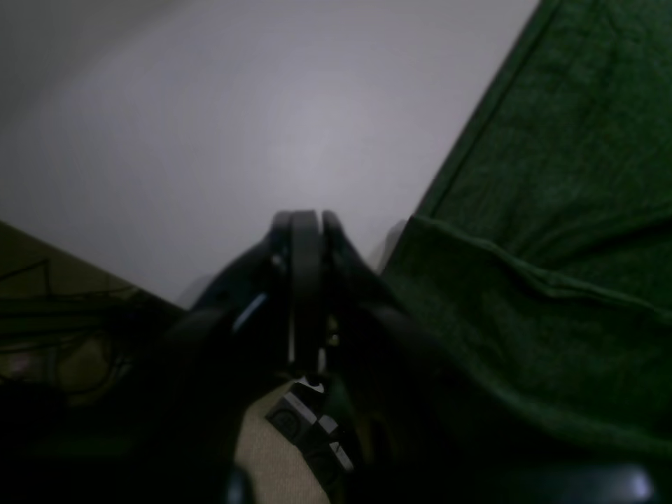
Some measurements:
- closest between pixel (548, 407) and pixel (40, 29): Pixel (548, 407)
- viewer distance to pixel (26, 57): 22.3 cm
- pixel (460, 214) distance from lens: 19.8 cm
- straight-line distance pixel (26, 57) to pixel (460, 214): 27.9 cm
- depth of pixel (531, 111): 20.7 cm
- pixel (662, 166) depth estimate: 20.2 cm
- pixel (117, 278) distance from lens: 19.8 cm
